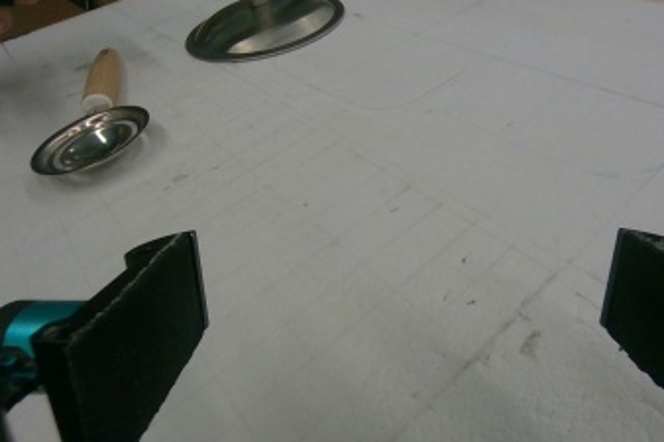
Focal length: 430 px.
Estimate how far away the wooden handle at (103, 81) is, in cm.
31.3
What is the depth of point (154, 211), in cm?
22.3
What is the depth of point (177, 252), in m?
0.085
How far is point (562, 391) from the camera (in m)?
0.133
